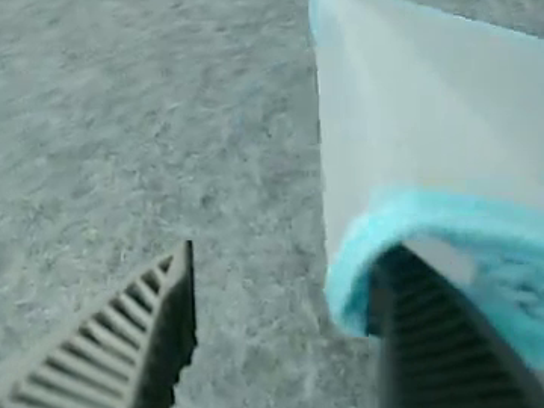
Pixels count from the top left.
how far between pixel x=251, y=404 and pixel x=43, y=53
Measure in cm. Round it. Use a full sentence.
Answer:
Pixel x=251, y=404 and pixel x=43, y=53 sit about 25 cm from each other.
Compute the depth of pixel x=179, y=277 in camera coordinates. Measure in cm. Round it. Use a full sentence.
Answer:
The z-distance from the camera to pixel x=179, y=277 is 12 cm.
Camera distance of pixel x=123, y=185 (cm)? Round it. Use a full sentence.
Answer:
The camera is separated from pixel x=123, y=185 by 31 cm.
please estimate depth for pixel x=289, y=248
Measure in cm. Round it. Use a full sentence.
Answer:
Along the camera's viewing axis, pixel x=289, y=248 is 27 cm out.
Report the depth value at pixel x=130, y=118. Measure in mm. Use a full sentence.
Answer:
Pixel x=130, y=118 sits 336 mm from the camera.
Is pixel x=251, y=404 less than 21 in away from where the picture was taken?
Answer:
Yes
